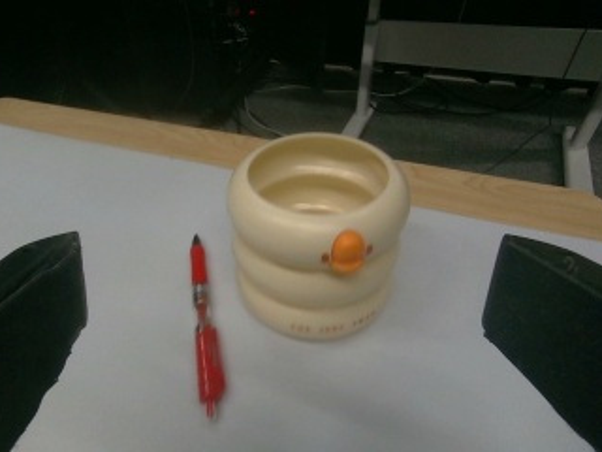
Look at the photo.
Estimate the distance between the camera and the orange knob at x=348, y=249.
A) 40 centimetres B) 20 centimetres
B)
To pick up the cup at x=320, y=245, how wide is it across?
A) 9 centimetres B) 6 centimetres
A)
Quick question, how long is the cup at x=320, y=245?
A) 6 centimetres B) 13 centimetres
B)
